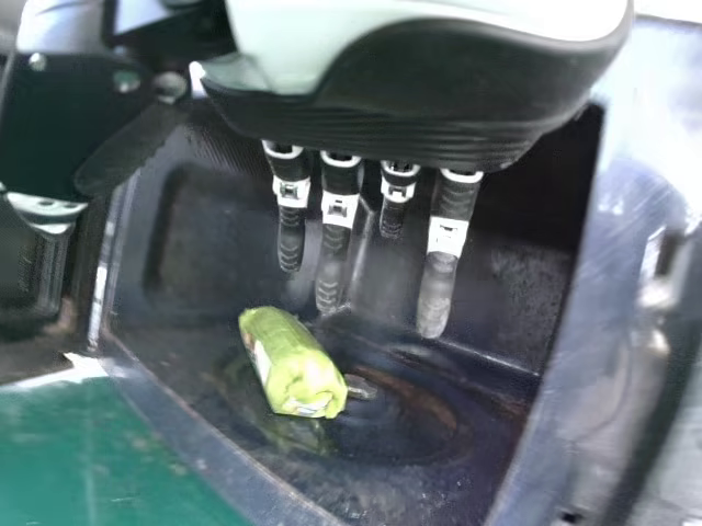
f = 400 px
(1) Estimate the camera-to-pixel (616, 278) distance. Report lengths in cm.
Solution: 10.2 cm
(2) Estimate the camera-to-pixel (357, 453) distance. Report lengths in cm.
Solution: 22.2 cm
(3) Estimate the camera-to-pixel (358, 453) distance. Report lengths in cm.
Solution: 22.2 cm
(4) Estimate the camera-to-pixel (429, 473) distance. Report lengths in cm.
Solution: 21.1 cm
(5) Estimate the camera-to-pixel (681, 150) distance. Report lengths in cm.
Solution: 9.5 cm
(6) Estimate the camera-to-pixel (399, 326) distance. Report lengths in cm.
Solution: 48.0 cm
